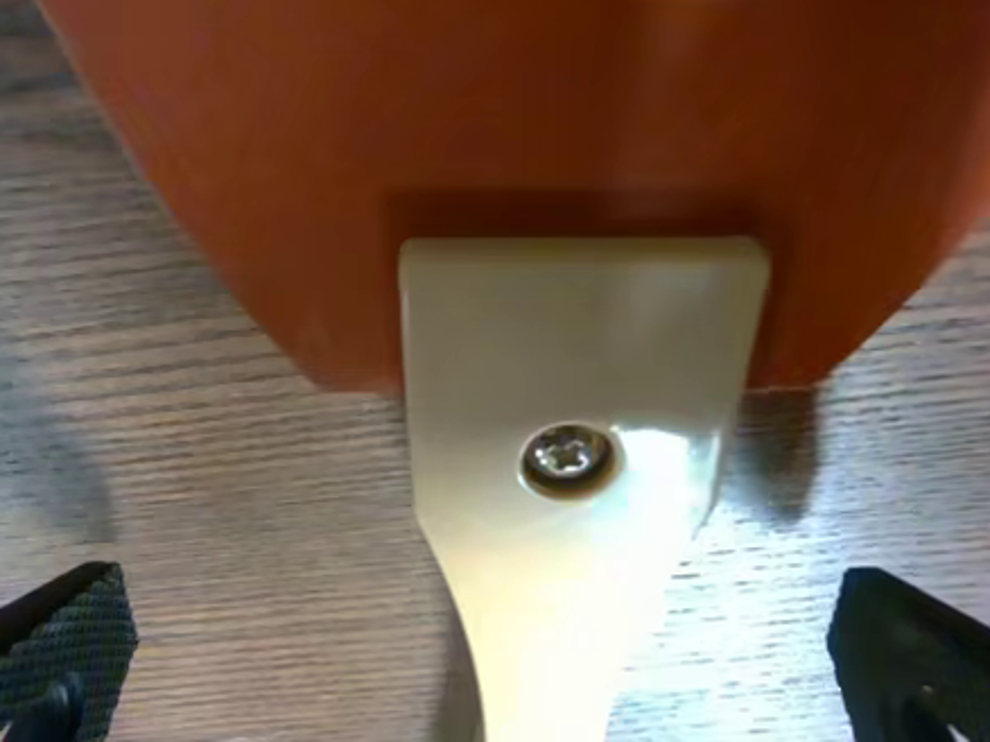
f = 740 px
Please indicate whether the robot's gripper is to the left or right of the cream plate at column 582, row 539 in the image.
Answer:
left
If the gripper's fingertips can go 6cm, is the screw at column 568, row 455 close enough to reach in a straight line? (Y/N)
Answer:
Y
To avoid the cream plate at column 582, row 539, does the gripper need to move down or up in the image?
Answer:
down
